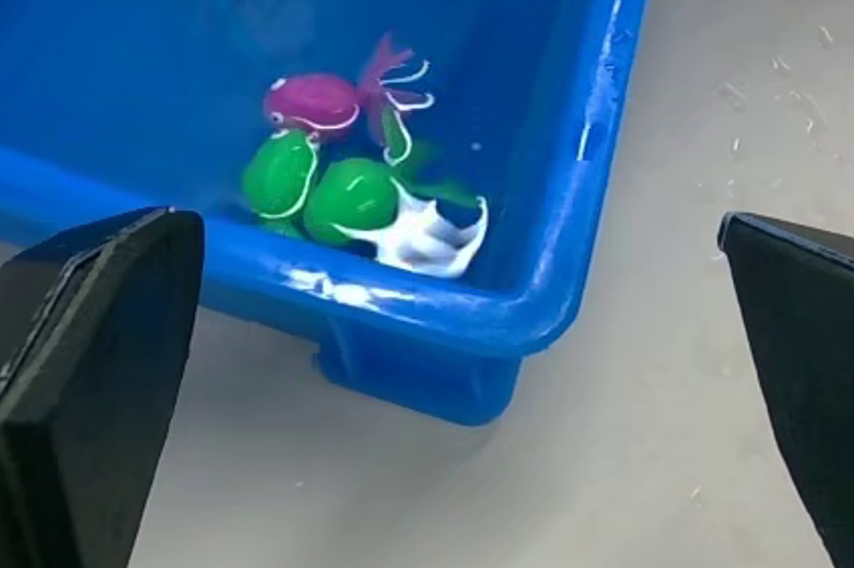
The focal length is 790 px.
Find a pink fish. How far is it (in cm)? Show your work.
Location: (320, 103)
Edge pixels: (295, 128), (426, 71)
Span in pixels = sqrt((426 - 295)^2 + (128 - 71)^2) = 143 px
Physical span ≈ 3.8 cm
Distance = focal length * physical span / span in pixels = 790 * 3.8 / 143 = 21.0 cm
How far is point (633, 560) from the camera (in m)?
0.173
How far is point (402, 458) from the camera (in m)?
0.181
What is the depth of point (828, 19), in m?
0.250
